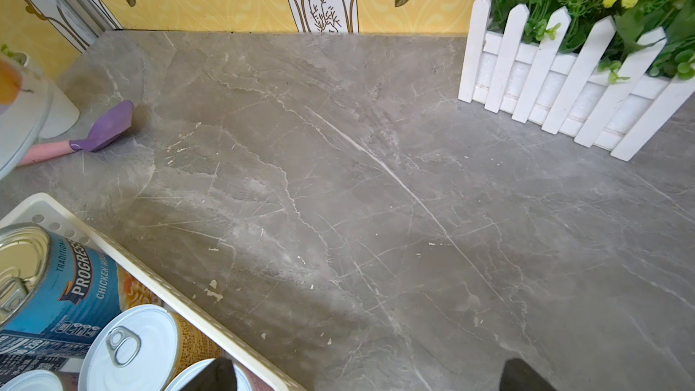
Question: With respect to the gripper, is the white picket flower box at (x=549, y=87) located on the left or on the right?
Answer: Right

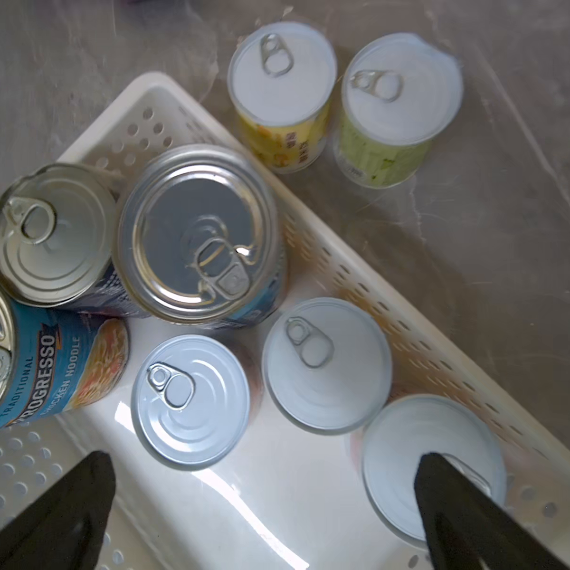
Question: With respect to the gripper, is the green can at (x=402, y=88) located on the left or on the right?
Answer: Right

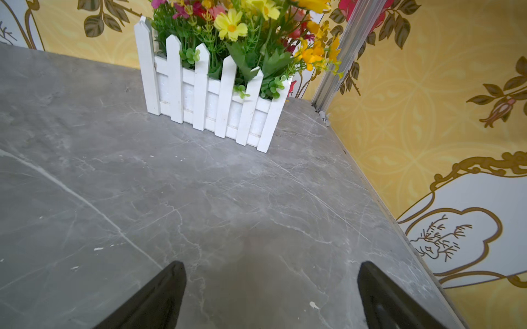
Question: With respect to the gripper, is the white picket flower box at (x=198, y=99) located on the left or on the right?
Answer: Left

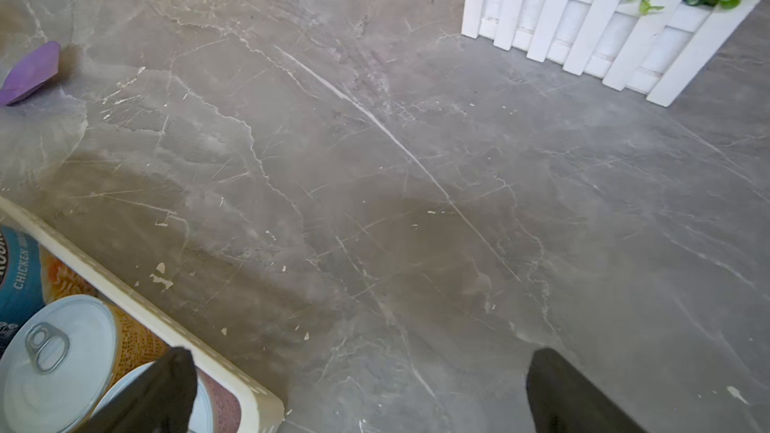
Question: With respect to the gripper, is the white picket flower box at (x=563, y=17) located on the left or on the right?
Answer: Right

